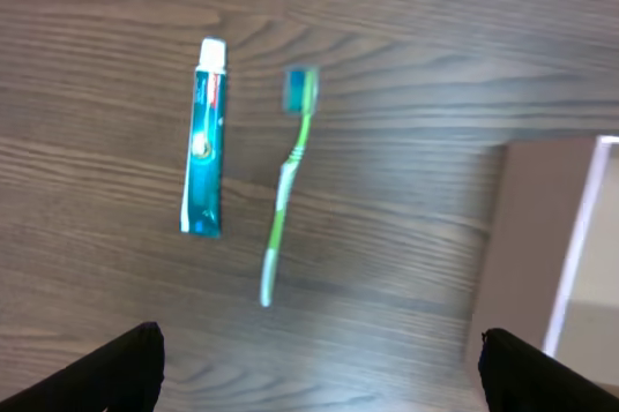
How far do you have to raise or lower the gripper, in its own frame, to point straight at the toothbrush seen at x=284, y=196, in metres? Down by 0.050 meters.
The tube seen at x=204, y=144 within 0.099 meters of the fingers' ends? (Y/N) N.
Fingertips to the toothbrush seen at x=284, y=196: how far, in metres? About 0.208 meters.
